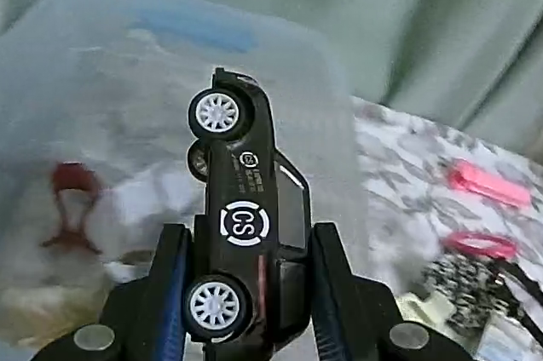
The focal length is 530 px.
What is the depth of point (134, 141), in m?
0.48
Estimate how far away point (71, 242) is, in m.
0.37
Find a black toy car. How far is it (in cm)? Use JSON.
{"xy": [242, 253], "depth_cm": 10.5}
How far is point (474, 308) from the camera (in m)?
0.39
